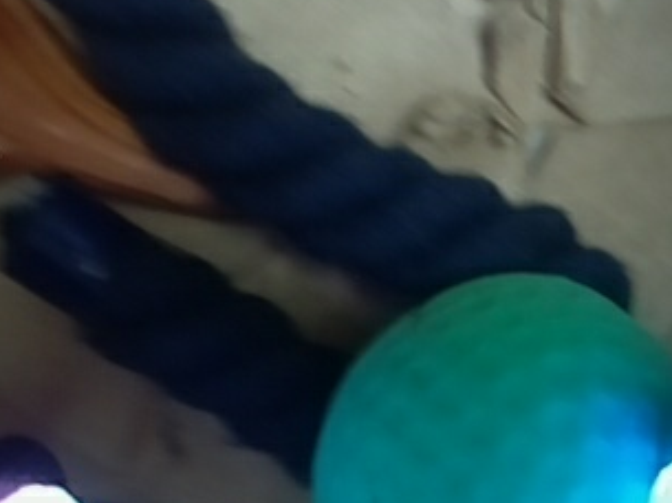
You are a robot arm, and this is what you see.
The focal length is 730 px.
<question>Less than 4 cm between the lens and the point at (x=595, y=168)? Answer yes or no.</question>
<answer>no</answer>
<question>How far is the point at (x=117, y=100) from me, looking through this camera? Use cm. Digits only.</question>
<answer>8.3</answer>
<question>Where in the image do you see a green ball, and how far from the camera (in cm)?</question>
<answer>(x=490, y=482), 7.2 cm</answer>
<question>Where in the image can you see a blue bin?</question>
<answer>no blue bin visible</answer>
